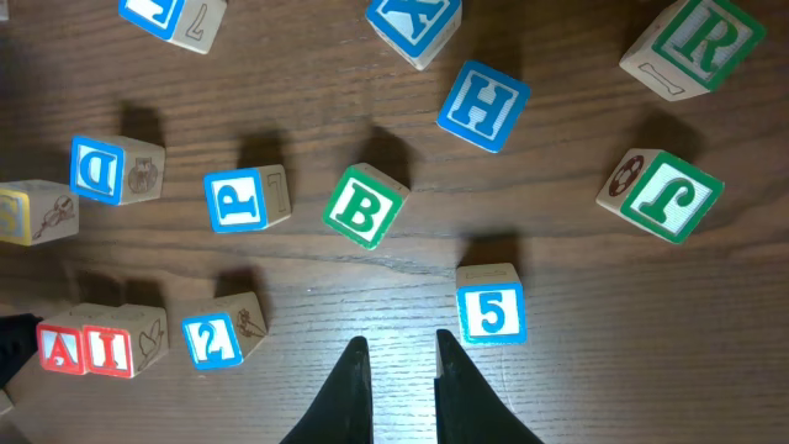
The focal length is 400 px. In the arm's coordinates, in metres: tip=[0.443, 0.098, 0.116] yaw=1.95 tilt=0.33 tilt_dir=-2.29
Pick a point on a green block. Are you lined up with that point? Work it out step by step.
Green block: pixel (367, 197)
Going straight down, the gripper lands at: (426, 254)
Error right in the picture ≈ -0.025 m
Error up in the picture ≈ 0.032 m
Picture right, in the arm's axes = (cos(yaw), sin(yaw)) = (cos(1.95), sin(1.95)) = (-0.370, 0.929)
Picture up, in the arm's axes = (-sin(yaw), cos(yaw)) = (-0.929, -0.370)
Move = error right · picture right + error up · picture up = -0.025 · (-0.370, 0.929) + 0.032 · (-0.929, -0.370) = (-0.020, -0.035) m
Target = tip + move = (0.443, 0.098) + (-0.020, -0.035) = (0.423, 0.063) m
Distance to move = √((-0.020)² + (-0.035)²) = 0.040 m
Lined up (within 0.02 m)? 0.040 ≥ 0.02, so no
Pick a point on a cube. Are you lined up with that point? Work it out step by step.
Cube: pixel (658, 191)
Going straight down, the gripper lands at: (426, 254)
Error right in the picture ≈ 0.098 m
Error up in the picture ≈ 0.037 m
Picture right, in the arm's axes = (cos(yaw), sin(yaw)) = (cos(1.95), sin(1.95)) = (-0.370, 0.929)
Picture up, in the arm's axes = (-sin(yaw), cos(yaw)) = (-0.929, -0.370)
Move = error right · picture right + error up · picture up = 0.098 · (-0.370, 0.929) + 0.037 · (-0.929, -0.370) = (-0.071, 0.077) m
Target = tip + move = (0.443, 0.098) + (-0.071, 0.077) = (0.372, 0.175) m
Distance to move = √((-0.071)² + 0.077²) = 0.105 m
Lined up (within 0.02 m)? 0.105 ≥ 0.02, so no
